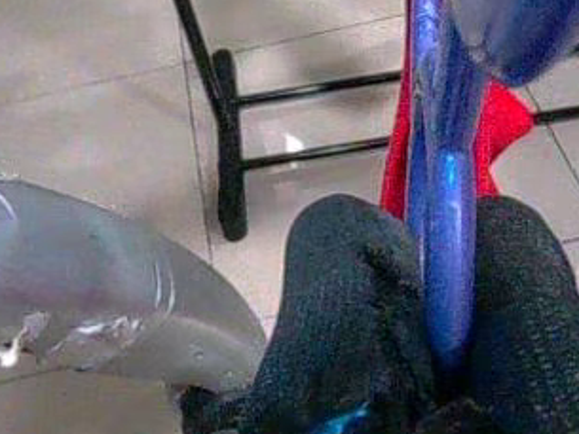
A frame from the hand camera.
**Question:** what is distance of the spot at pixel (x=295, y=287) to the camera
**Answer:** Somewhere near 7.6 cm.

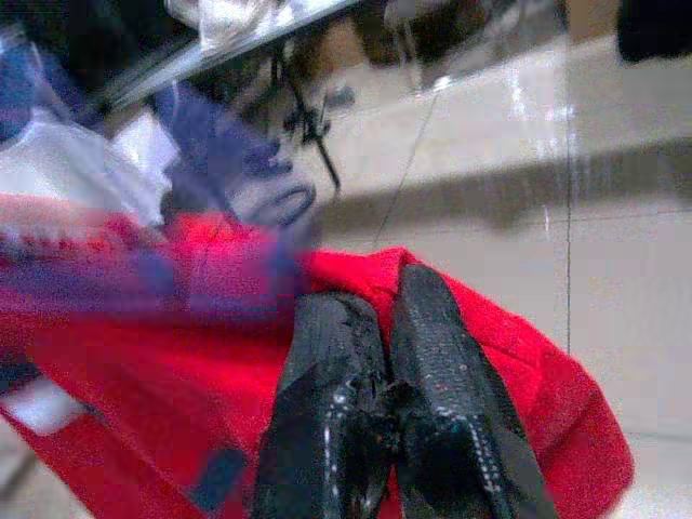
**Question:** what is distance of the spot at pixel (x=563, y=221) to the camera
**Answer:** Somewhere near 108.9 cm.

